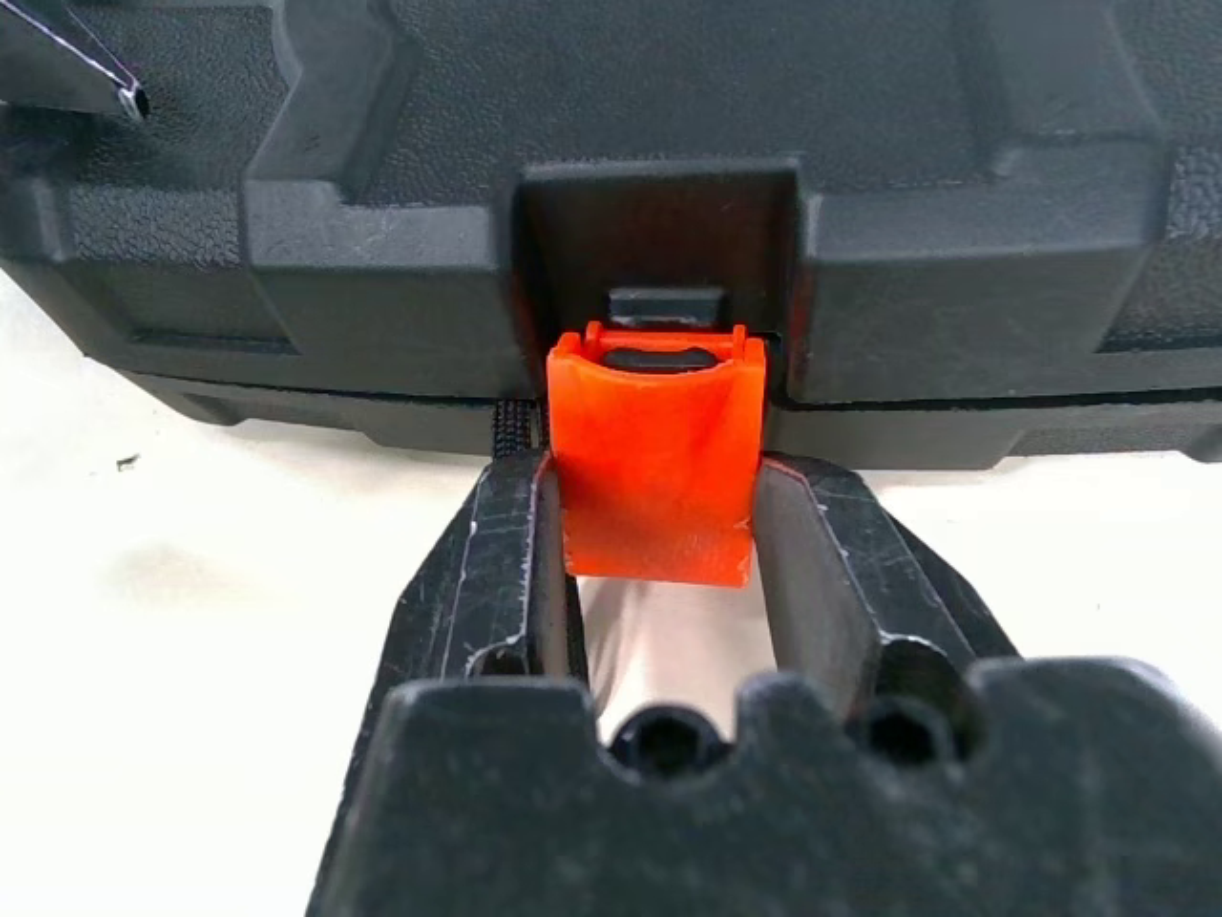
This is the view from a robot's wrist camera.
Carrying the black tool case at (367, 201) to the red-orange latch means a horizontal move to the right in the frame.
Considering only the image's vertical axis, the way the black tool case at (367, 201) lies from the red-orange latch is up.
